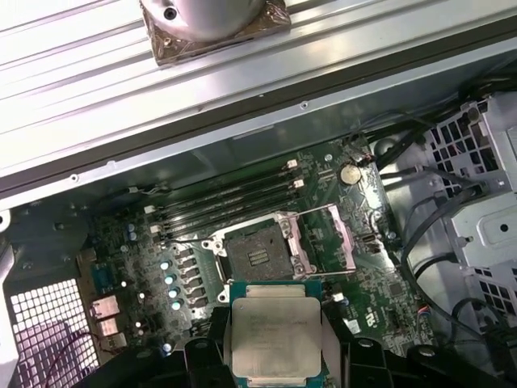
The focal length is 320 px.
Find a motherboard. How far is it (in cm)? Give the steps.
Pixel: (304, 214)
Endpoints: (97, 328), (397, 239)
Span in pixels = √((397 − 97)² + (328 − 239)²) = 313 px
Real span ≈ 30.0 cm
Depth = focal length × real span ÷ span in pixels = 320 × 30.0 ÷ 313 = 30.7 cm
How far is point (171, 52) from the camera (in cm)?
35.8
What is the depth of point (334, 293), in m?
0.303
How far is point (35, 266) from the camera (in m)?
0.228
